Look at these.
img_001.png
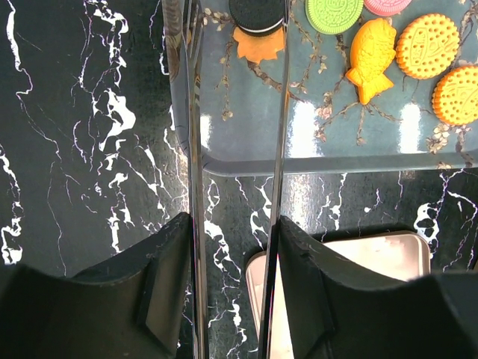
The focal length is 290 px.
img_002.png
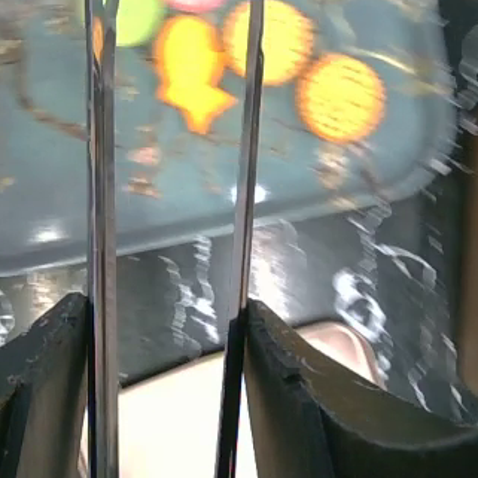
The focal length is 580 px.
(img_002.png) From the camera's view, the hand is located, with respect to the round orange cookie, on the left.
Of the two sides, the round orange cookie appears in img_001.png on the right.
